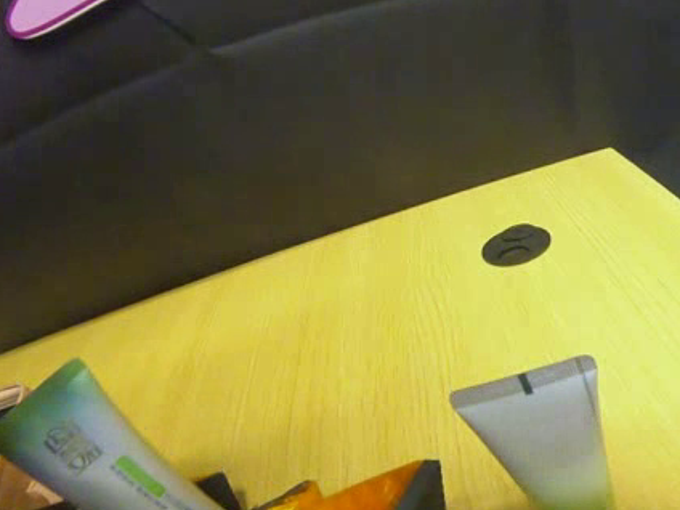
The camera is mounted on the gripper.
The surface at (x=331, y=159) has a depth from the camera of 47.5 cm.
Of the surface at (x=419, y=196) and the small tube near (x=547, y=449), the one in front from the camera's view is the small tube near (x=547, y=449).
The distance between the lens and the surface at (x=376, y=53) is 41.1 cm.
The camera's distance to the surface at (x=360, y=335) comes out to 36.2 cm.
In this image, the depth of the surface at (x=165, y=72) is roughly 40.8 cm.
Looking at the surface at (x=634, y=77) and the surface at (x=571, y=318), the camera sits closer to the surface at (x=571, y=318).
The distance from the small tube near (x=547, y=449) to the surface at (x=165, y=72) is 42.9 cm.
